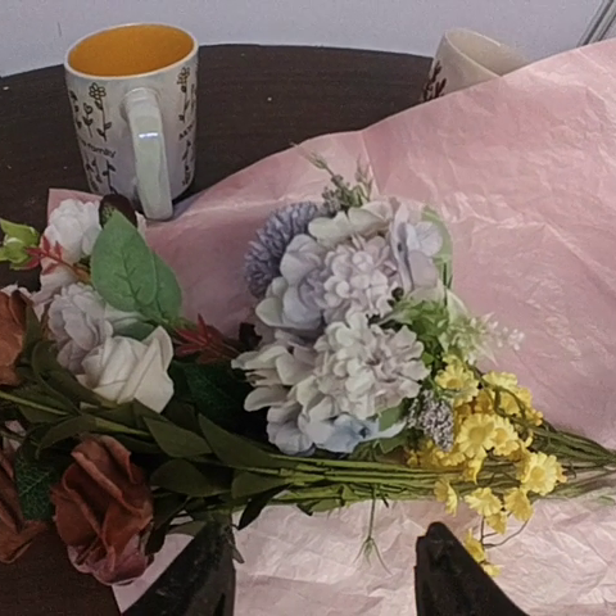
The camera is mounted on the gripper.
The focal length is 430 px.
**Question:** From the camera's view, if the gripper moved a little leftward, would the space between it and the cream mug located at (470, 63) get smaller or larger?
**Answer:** larger

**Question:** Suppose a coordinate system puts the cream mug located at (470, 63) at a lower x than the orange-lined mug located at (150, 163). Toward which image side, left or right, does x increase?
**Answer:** left

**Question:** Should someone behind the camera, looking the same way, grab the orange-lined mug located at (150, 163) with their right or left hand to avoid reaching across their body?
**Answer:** left

